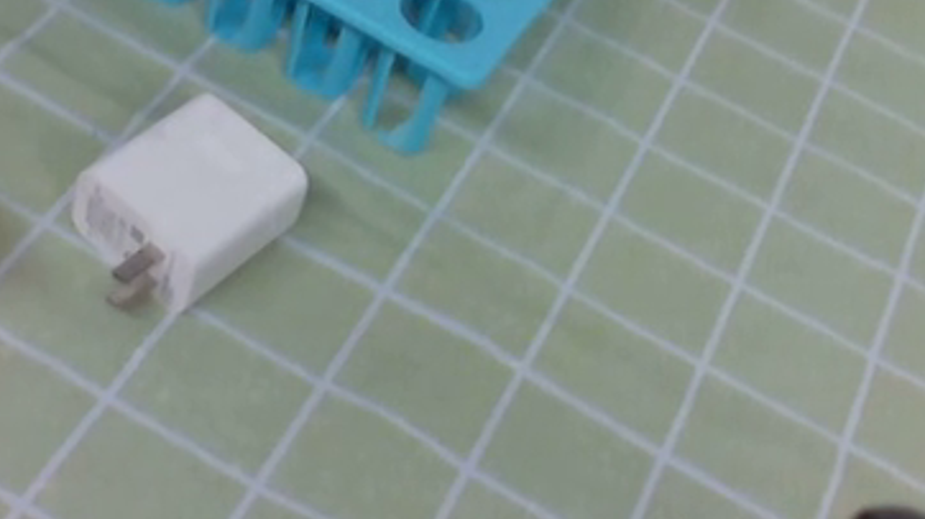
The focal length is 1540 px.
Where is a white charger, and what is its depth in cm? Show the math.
Position in the image: (198, 195)
Edge pixels: (105, 262), (268, 140)
Size in the image = sqrt((268 - 105)^2 + (262 - 140)^2) = 204 px
Physical size: about 5.9 cm
Depth = focal length * physical size / size in the image = 1540 * 5.9 / 204 = 44.5 cm
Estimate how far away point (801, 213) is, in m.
0.53
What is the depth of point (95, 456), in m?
0.41
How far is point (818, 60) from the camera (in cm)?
58.0
